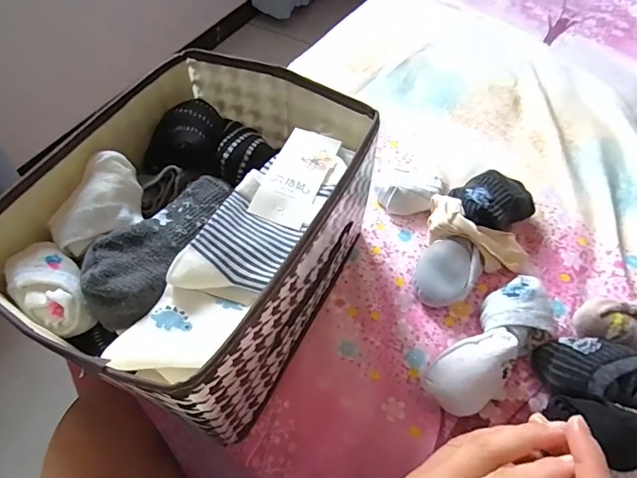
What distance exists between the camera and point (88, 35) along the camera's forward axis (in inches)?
39.24

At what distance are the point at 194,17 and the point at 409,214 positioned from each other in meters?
1.415

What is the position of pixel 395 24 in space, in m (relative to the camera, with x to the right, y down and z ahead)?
(0.126, -0.357, 0.745)

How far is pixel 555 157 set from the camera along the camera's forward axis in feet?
1.876

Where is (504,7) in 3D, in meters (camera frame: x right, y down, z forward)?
(0.325, -0.407, 0.804)

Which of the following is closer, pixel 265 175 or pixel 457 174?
pixel 265 175

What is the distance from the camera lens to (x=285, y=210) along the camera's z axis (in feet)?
1.070

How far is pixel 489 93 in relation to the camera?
0.649 metres

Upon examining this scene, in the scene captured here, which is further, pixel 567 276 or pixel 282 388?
pixel 567 276

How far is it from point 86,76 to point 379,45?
81.1cm

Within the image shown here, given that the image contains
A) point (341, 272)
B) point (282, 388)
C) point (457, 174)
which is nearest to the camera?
point (282, 388)

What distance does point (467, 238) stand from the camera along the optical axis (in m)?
0.429

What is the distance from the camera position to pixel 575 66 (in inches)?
27.31

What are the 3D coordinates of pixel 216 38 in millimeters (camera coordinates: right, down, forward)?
(-410, -790, 1710)

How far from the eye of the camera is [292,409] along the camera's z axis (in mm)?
366

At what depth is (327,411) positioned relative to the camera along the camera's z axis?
0.365 meters

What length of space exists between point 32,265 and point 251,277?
0.528 ft

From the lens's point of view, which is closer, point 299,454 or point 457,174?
point 299,454

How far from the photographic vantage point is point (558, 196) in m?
0.531

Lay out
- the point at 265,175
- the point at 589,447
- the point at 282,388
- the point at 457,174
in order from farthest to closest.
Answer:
1. the point at 457,174
2. the point at 282,388
3. the point at 265,175
4. the point at 589,447

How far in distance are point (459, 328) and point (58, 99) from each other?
3.716ft

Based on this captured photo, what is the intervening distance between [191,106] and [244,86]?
0.053 m

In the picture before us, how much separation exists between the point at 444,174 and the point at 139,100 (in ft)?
1.157
